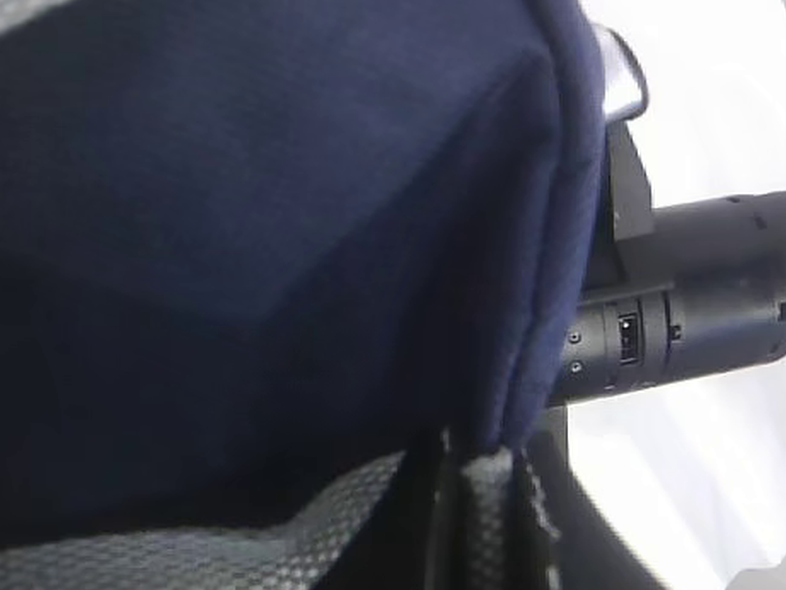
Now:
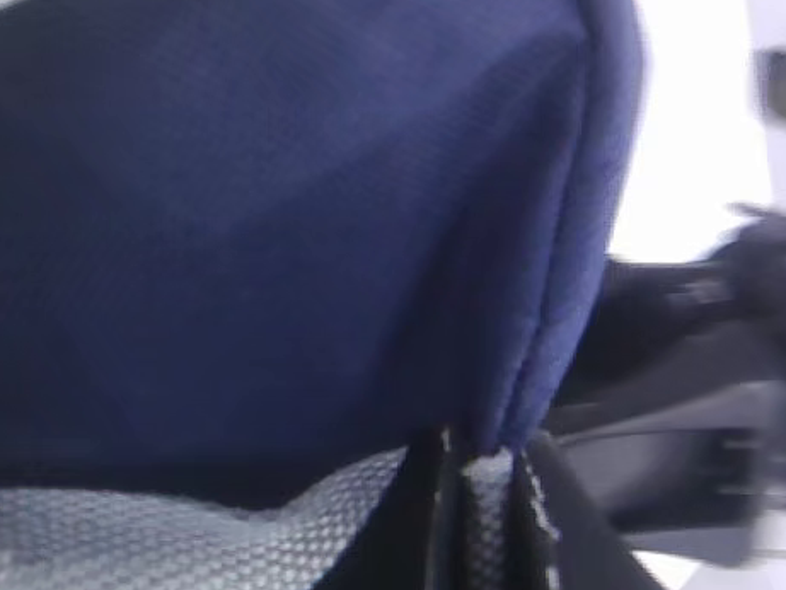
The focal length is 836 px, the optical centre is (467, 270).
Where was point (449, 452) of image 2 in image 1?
on the gripper
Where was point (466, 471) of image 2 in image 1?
on the gripper
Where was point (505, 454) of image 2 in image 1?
on the gripper
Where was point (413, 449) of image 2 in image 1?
on the gripper
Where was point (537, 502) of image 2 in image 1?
on the gripper
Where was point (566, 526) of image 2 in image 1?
on the gripper
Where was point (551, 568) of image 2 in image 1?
on the gripper
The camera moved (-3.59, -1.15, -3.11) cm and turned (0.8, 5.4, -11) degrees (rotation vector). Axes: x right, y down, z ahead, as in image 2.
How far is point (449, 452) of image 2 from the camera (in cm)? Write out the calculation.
In image 1: it moves with the camera, so can't triangulate
Estimated depth ~ 10.6 cm
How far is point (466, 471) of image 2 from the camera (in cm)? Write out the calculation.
In image 1: it moves with the camera, so can't triangulate
Estimated depth ~ 10.1 cm
